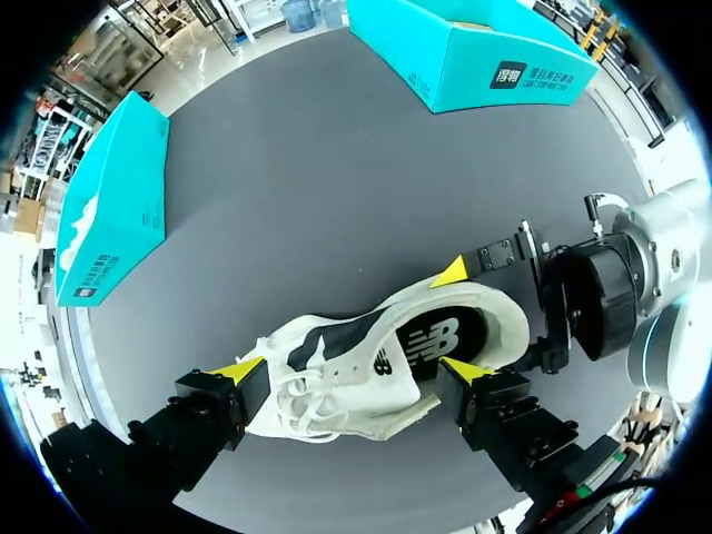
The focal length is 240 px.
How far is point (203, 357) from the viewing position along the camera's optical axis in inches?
9.91

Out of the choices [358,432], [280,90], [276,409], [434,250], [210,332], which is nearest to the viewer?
[358,432]

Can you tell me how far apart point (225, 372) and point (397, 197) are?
22.5 cm

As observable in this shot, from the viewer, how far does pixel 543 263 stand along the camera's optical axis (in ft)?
0.465

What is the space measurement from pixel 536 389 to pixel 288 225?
36.8cm

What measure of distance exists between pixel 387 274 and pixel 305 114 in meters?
0.242

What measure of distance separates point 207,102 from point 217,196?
243 millimetres

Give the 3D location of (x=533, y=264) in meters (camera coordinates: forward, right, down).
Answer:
(0.148, 0.143, -0.007)

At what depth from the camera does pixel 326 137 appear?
25.6cm

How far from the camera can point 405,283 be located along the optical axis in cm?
23.3

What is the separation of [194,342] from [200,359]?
2.6 centimetres

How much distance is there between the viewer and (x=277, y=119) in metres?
0.268

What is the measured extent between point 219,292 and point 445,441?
1.079 ft

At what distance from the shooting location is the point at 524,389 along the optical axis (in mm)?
63

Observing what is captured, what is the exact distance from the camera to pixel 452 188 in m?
0.235

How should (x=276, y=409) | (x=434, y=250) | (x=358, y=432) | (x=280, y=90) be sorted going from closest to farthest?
(x=358, y=432)
(x=276, y=409)
(x=434, y=250)
(x=280, y=90)

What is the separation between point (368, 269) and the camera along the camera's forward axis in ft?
0.781

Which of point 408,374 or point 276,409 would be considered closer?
point 408,374

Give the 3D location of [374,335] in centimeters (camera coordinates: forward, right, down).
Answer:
(14.5, 1.3, 4.0)

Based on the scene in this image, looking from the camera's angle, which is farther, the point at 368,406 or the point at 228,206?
the point at 228,206

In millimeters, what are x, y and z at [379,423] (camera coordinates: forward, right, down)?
(129, 17, 97)

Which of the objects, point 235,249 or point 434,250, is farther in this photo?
point 235,249

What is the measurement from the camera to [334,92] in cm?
26.2
